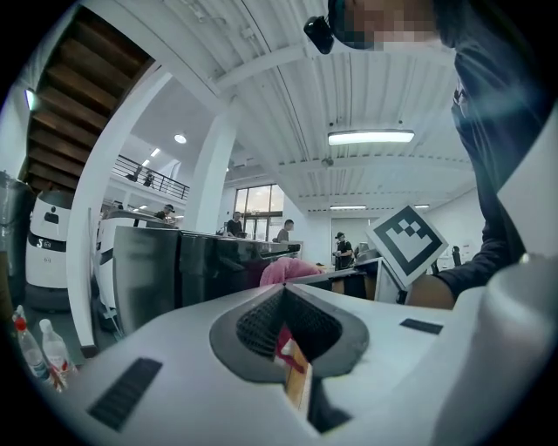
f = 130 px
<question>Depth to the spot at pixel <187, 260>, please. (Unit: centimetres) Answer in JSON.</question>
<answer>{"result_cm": 8.7}</answer>
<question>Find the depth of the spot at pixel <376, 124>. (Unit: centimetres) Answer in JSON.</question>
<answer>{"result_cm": 141.8}</answer>
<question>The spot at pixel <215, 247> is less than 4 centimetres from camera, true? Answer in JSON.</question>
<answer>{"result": false}</answer>
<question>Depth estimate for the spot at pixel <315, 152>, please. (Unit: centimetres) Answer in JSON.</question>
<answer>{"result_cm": 226.4}</answer>
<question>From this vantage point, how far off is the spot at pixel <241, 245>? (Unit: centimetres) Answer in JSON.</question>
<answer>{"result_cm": 12.7}</answer>
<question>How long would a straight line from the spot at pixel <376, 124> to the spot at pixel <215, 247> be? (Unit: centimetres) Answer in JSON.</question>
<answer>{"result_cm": 239.3}</answer>
